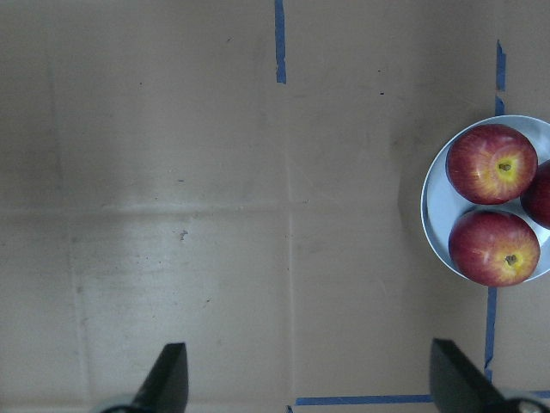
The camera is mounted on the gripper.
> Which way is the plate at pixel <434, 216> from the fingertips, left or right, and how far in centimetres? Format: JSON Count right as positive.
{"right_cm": 15.9}
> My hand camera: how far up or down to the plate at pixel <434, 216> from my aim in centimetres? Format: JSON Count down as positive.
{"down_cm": -1.9}
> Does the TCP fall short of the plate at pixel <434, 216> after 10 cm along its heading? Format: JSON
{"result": true}
